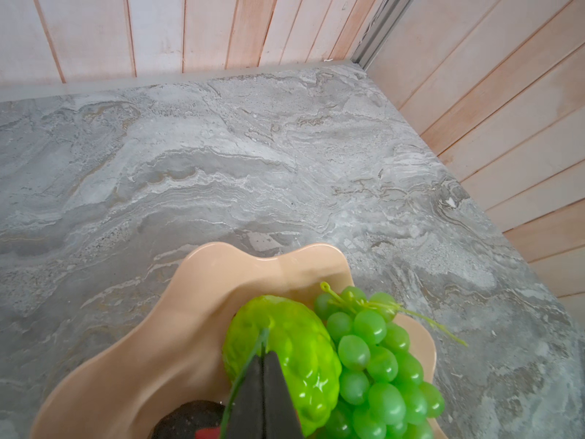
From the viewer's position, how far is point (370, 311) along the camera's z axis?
162 millimetres

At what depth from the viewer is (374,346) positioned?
155 mm

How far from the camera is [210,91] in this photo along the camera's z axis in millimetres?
312

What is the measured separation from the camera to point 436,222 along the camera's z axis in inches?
15.92

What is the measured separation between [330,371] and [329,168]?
256 millimetres

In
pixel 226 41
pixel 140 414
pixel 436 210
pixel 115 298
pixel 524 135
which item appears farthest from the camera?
pixel 524 135

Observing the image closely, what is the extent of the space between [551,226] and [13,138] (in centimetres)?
76.0

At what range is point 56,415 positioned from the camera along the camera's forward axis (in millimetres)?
90

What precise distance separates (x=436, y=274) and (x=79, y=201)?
0.408m

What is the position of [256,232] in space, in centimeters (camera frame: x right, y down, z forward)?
(-3.8, 1.3, 25.2)

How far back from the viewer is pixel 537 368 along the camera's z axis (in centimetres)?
35.6

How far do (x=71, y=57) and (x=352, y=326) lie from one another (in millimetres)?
361

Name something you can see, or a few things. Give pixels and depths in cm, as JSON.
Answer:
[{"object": "peach-pink fruit bowl", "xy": [165, 342], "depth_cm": 13.9}, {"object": "knobbly green fruit", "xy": [297, 353], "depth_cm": 13.4}, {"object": "black avocado", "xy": [191, 418], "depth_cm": 12.5}]

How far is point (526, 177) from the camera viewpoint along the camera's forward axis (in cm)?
49.5

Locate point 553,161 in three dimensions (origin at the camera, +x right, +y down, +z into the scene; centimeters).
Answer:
(42.6, -8.8, 46.8)

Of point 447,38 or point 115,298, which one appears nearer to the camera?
point 115,298

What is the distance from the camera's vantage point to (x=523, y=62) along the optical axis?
45.1 cm
